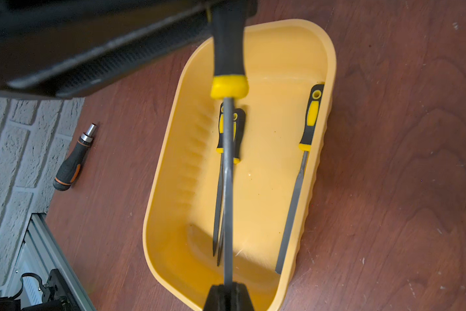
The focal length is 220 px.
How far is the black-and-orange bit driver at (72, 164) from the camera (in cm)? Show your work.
Physical size ≈ 15.3 cm
Opposite edges: (58, 190), (95, 124)
Size in pixels = sqrt((95 - 58)^2 + (190 - 124)^2) = 76 px
Distance from the camera = focal length * physical size / size in pixels = 220 * 15.3 / 76 = 44.3 cm
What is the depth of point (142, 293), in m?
0.323
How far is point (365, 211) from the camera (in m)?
0.188
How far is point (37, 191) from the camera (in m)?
0.580
